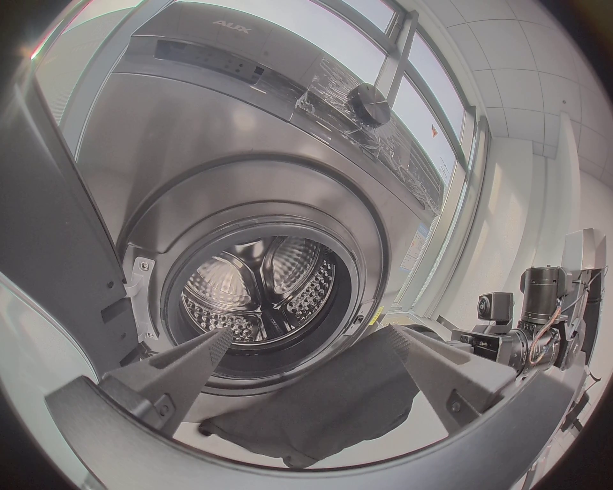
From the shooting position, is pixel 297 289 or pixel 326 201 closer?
pixel 326 201

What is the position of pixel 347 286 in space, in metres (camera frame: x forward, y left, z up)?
(0.291, -0.076, -0.077)

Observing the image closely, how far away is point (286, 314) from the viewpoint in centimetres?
54.5

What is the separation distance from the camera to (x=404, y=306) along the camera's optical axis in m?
1.73

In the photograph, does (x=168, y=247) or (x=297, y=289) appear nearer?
(x=168, y=247)

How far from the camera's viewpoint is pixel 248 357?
30.3cm

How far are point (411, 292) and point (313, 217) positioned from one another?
2009mm

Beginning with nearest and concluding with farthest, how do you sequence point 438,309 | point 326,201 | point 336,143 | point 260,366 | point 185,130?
point 185,130, point 336,143, point 326,201, point 260,366, point 438,309

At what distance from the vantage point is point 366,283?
0.30 metres

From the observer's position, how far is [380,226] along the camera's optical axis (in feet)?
0.83

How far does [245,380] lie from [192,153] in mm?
384

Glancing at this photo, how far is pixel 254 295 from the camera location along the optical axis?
0.54 metres

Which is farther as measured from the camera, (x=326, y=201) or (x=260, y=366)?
(x=260, y=366)

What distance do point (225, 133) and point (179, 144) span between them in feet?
0.14

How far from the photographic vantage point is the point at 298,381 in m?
0.33

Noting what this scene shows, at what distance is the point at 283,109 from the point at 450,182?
2232 millimetres

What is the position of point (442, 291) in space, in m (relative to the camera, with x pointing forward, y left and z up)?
(1.606, -1.657, -0.569)

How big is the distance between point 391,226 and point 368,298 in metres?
0.16

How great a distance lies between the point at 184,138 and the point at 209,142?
0.97 inches

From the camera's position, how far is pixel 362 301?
322 millimetres

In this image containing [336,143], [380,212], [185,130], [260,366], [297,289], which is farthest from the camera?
[297,289]

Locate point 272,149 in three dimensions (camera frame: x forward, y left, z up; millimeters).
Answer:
(150, 34, 95)

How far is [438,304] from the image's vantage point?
171.5 centimetres
